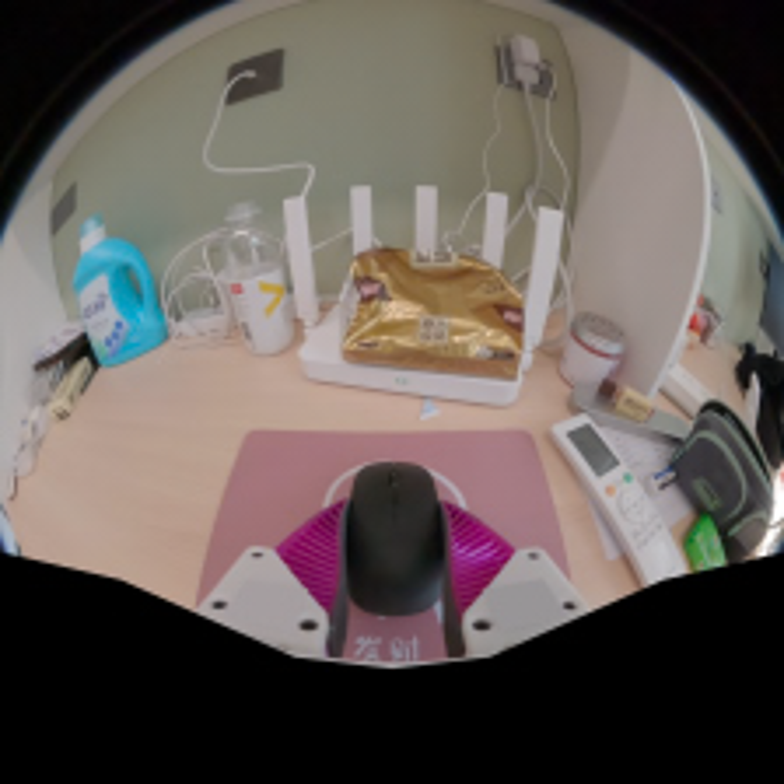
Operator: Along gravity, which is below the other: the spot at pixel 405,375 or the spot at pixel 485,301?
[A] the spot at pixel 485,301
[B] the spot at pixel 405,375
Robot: [B]
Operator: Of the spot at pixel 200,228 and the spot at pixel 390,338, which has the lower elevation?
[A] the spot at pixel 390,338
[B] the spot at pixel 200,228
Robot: [A]
